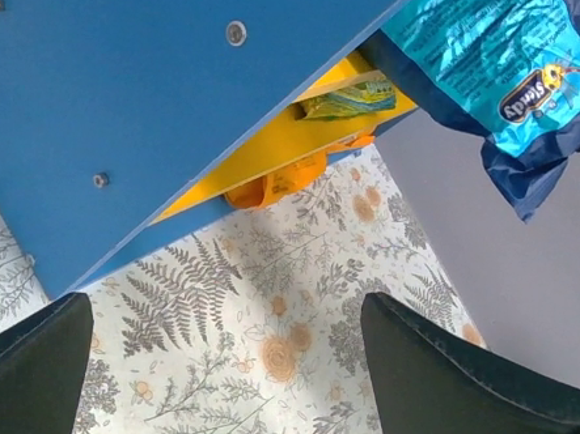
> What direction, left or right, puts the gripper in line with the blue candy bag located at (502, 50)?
Right.
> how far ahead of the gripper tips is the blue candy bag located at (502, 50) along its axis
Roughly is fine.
0.15 m.
